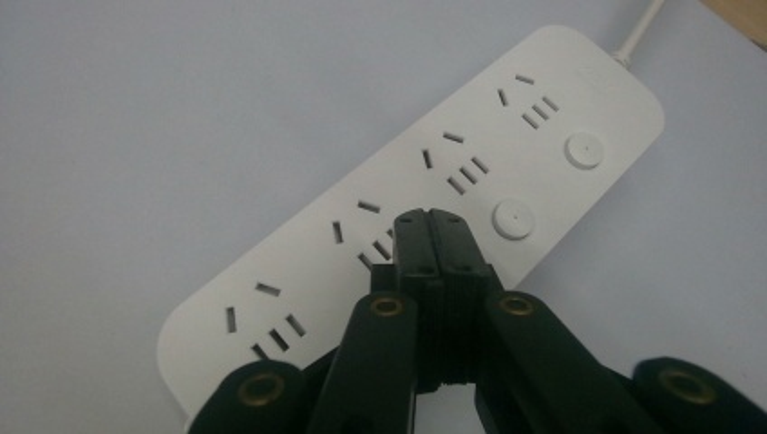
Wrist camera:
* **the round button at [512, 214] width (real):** 0.5 inches
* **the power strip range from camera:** 5.6 inches
